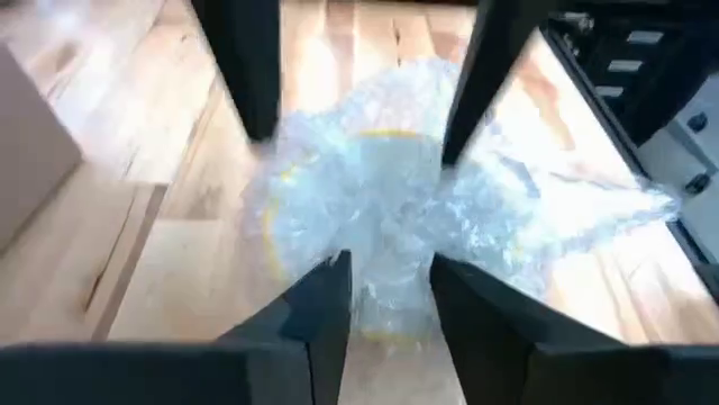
Which is further into the scene, the spot at (75, 302) or the spot at (102, 23)?
[A] the spot at (75, 302) [B] the spot at (102, 23)
B
Which is further into the scene, the spot at (139, 264) or the spot at (371, 34)?
[A] the spot at (371, 34) [B] the spot at (139, 264)
A
Which is further into the scene, the spot at (75, 42) or the spot at (542, 326)?
[A] the spot at (75, 42) [B] the spot at (542, 326)
A
Under 13 centimeters from the camera, the spot at (201, 262)?
[A] Yes [B] No
B
Could you work out the distance between the spot at (75, 42) and the spot at (371, 34)?
[A] 6.5 centimeters [B] 29.6 centimeters [C] 13.9 centimeters
B
